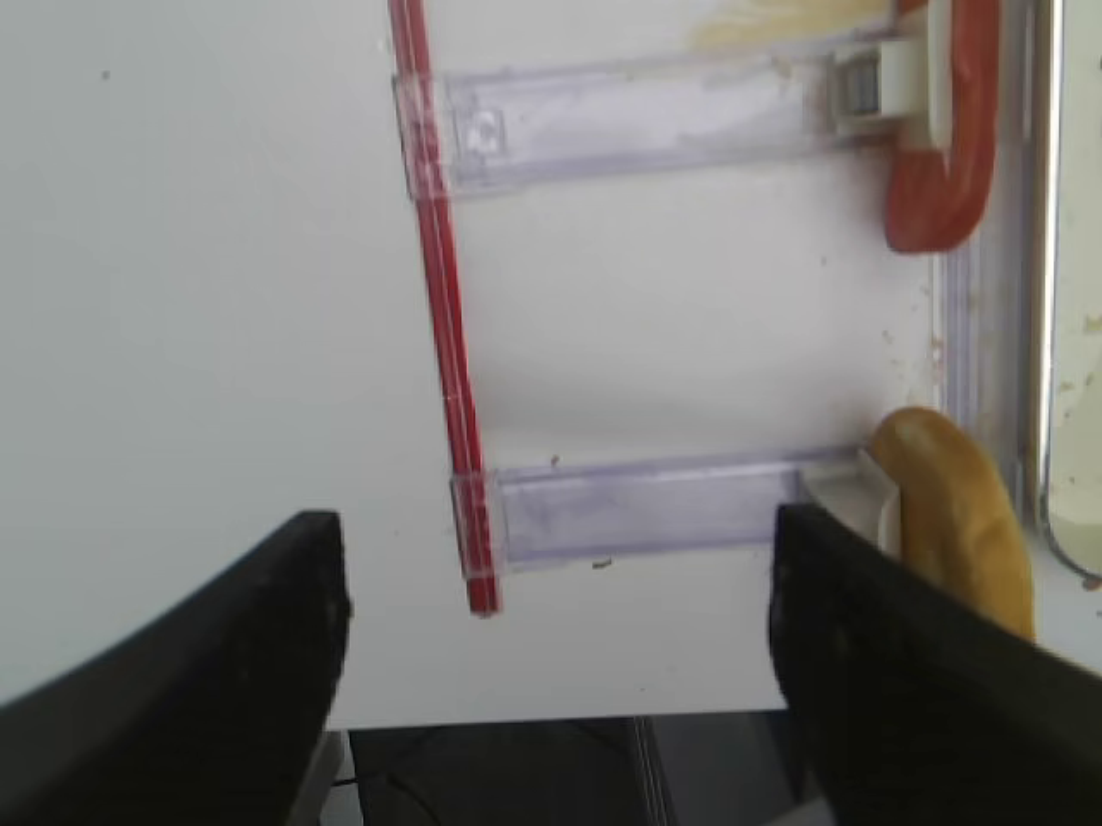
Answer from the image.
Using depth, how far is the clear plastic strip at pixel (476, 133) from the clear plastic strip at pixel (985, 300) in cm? 17.3 centimetres.
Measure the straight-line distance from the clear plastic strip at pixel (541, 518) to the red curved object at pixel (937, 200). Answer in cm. 16.3 centimetres.
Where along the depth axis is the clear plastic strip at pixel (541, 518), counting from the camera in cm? 30.2 centimetres.
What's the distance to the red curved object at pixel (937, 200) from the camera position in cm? 22.5 centimetres.
